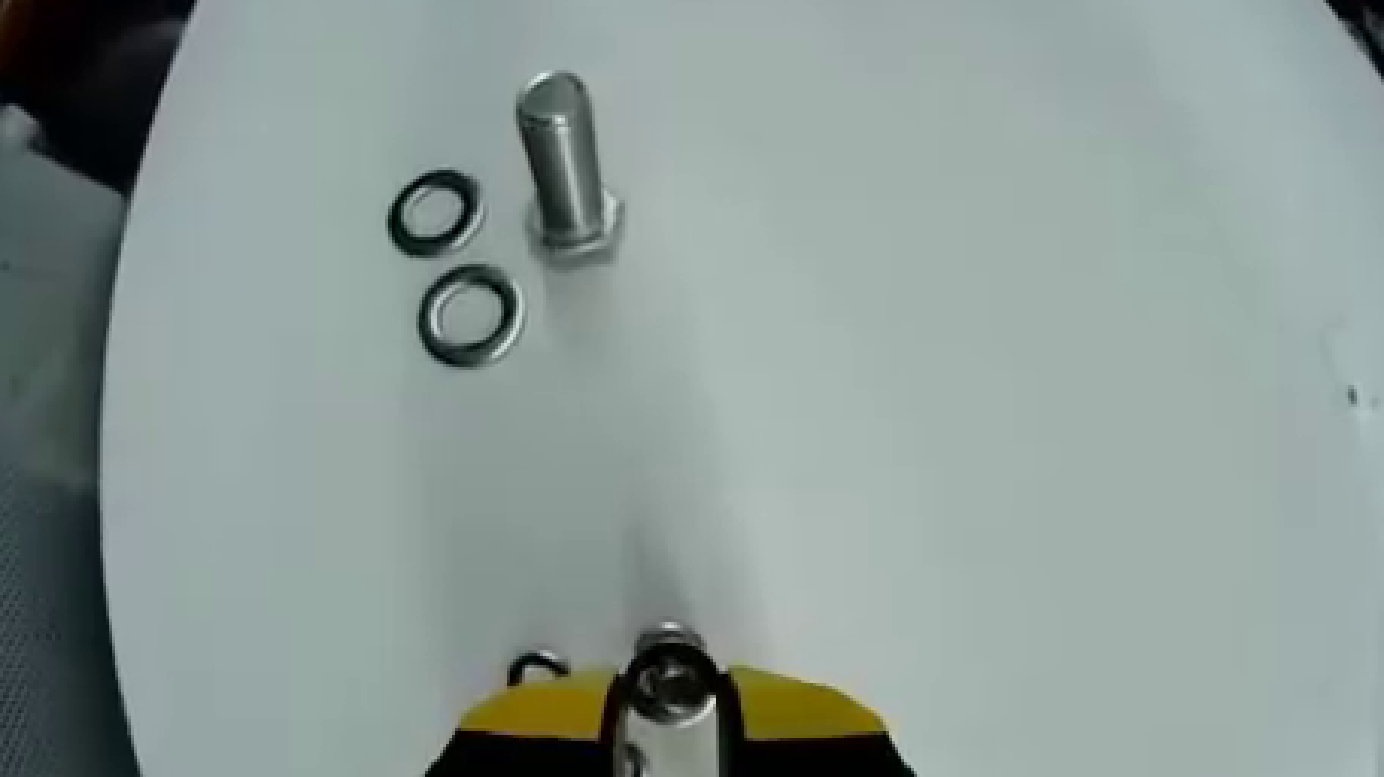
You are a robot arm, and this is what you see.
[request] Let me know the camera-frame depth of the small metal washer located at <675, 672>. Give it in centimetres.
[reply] 11.8 cm.
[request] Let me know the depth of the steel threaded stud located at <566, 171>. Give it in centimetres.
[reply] 16.8 cm.
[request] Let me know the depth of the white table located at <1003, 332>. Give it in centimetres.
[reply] 20.1 cm.
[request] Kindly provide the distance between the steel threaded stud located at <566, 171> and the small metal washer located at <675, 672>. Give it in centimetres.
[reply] 12.8 cm.
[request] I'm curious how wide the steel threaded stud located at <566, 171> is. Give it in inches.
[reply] 0.8 in.
